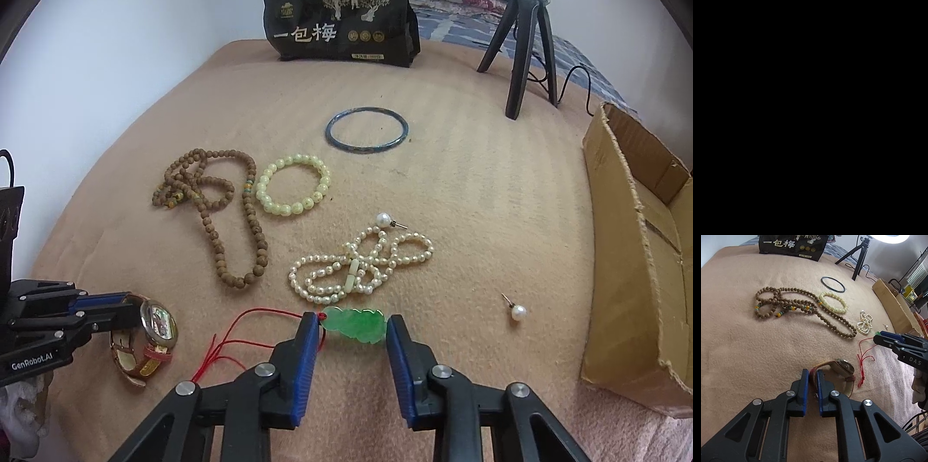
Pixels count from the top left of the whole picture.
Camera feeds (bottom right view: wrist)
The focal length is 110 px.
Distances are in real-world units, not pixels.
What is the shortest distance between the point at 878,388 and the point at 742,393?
205 mm

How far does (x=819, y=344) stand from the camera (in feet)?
0.50

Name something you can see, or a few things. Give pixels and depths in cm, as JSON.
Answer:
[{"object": "wristwatch", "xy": [841, 367], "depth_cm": 12.7}]

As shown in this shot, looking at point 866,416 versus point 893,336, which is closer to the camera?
point 866,416

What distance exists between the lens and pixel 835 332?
17.1 cm

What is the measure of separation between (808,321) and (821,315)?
0.074 ft

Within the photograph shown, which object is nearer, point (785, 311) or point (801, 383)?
point (801, 383)

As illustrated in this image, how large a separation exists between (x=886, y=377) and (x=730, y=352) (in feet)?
0.85

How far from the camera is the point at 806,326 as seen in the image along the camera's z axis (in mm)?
157

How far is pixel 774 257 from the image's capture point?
232 millimetres

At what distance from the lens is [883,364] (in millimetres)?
183

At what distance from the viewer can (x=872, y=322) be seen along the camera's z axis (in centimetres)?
22.8

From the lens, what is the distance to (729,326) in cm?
11.5

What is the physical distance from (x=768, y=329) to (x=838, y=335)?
0.11 meters

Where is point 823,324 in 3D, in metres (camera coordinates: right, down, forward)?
(0.015, -0.039, 0.170)

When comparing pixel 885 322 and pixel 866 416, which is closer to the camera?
pixel 866 416

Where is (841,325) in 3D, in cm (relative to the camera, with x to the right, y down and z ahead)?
(4.8, -4.1, 18.3)

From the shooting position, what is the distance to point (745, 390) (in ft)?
0.32
